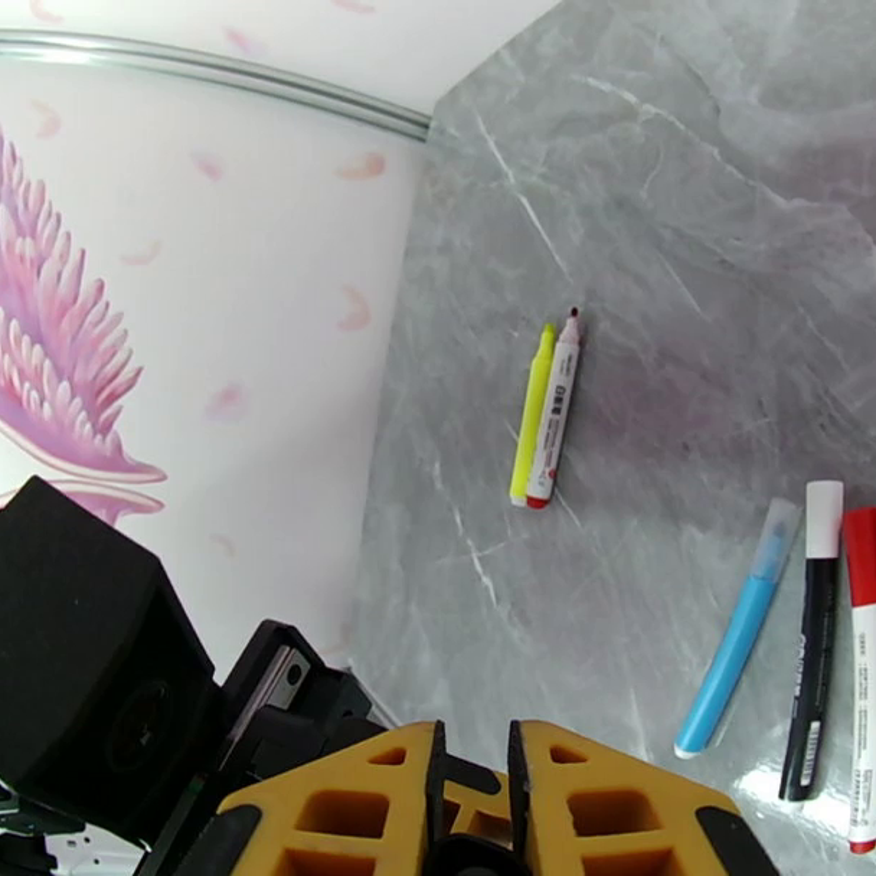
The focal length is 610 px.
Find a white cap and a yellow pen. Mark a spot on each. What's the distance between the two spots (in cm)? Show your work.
White cap: pixel (824, 494), depth ≈ 21.8 cm
Yellow pen: pixel (539, 366), depth ≈ 40.5 cm
Difference in the image plane ≈ 12.3 cm
Depth difference = 40.5 − 21.8 = 18.7 cm
Distance = √(difference in the image plane² + depth difference²) = √(12.3² + 18.7²) = 22.4 cm
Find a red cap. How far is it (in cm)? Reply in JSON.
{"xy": [860, 525], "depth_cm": 19.8}
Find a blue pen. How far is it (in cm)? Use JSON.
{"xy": [784, 515], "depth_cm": 23.6}
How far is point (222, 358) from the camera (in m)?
0.654
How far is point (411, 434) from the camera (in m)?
0.601
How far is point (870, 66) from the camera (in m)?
0.201
